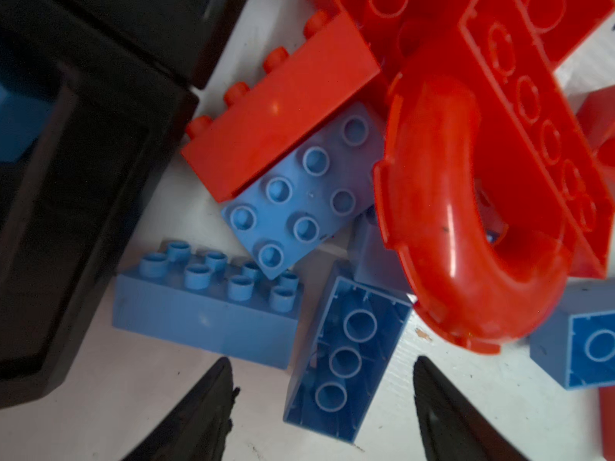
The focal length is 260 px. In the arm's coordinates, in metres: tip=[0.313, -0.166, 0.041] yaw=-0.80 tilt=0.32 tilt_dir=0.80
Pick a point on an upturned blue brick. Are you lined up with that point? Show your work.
Upturned blue brick: pixel (345, 359)
Where the gripper would land: (322, 350)
Offset right in the picture ≈ 0.009 m
Offset up in the picture ≈ -0.005 m
Picture right, in the arm's axes = (cos(yaw), sin(yaw)) = (cos(-0.80), sin(-0.80)) = (0.697, -0.717)
Picture up, in the arm's axes = (-sin(yaw), cos(yaw)) = (0.717, 0.697)
Move = offset right * picture right + offset up * picture up = 0.009 * (0.697, -0.717) + (-0.005) * (0.717, 0.697) = (0.003, -0.010) m
Target = tip + move = (0.313, -0.166) + (0.003, -0.010) = (0.316, -0.176) m
Distance to move = sqrt(0.003^2 + (-0.010)^2) = 0.010 m
Lined up (within 0.02 m)? 0.010 < 0.02, so yes
